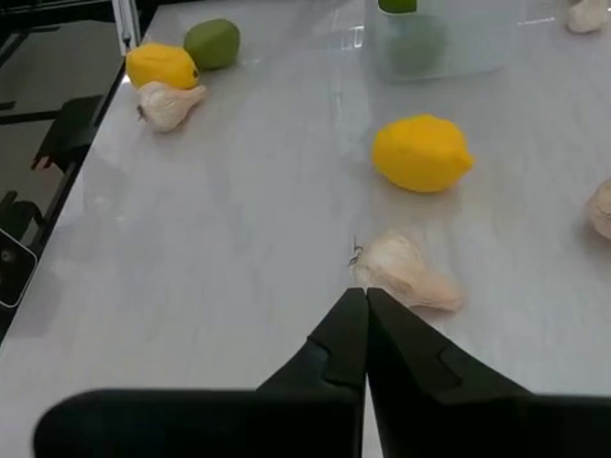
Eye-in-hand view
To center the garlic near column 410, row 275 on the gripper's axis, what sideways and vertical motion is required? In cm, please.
3.2 to the right, 4.4 down
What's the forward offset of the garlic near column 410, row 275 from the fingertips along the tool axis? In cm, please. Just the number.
10.3
